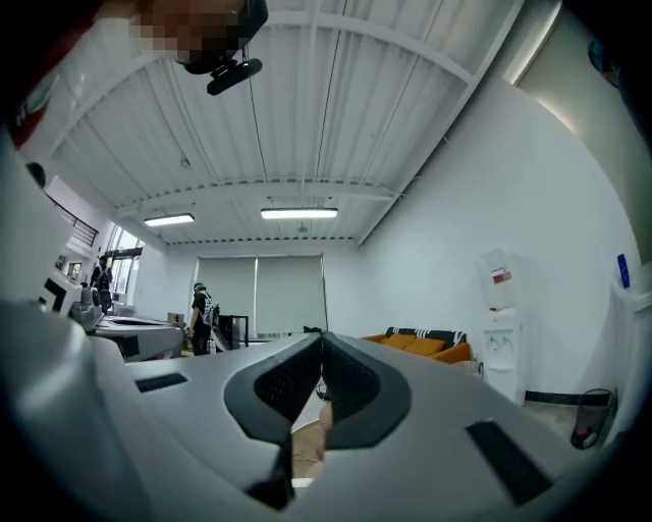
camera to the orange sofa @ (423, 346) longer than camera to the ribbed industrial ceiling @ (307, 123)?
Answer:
Yes
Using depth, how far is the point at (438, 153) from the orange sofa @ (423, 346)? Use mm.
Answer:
2349 millimeters
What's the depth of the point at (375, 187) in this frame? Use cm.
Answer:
222.0 centimeters
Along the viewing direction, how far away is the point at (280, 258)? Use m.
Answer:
3.740 meters
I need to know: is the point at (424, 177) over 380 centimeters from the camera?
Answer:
No
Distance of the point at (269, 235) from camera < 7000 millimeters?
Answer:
Yes
